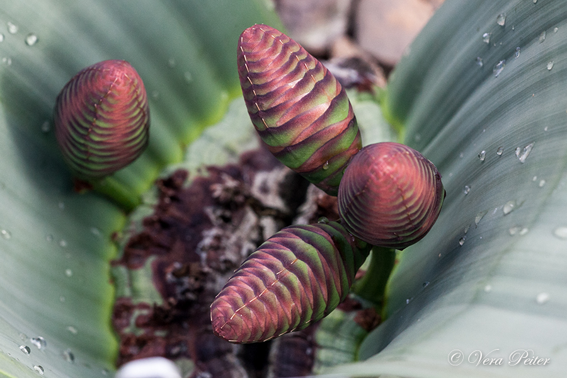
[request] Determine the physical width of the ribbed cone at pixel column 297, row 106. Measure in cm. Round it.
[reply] Best guess: 3 cm.
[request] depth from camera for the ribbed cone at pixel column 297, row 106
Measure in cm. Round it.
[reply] 20 cm, roughly.
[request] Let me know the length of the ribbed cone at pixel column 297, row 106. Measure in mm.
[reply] 50 mm end to end.
